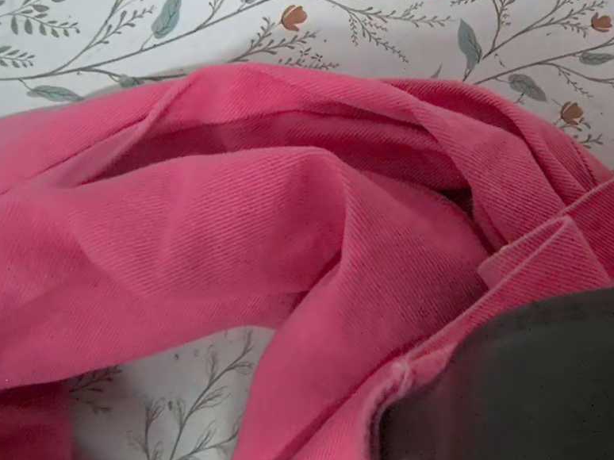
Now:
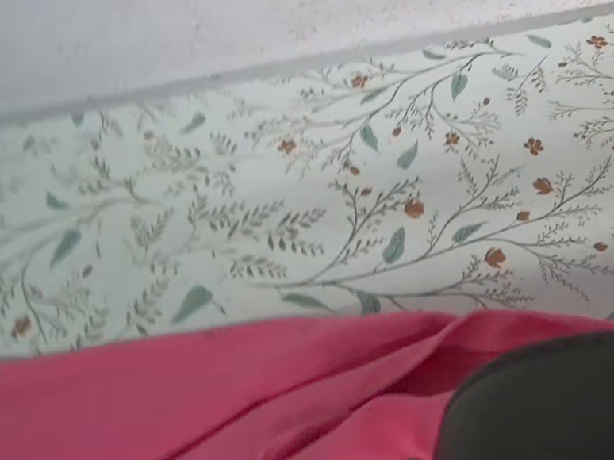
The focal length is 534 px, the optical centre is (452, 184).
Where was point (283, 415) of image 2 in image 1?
out of view
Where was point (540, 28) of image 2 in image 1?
out of view
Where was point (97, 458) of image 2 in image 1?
out of view
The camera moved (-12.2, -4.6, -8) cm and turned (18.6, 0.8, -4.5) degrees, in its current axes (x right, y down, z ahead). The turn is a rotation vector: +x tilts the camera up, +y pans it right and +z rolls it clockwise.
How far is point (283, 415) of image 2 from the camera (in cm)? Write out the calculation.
In image 1: out of view, so can't triangulate
Depth ~ 29.9 cm
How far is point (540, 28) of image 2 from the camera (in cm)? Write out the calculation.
In image 1: out of view, so can't triangulate
Depth ~ 53.2 cm
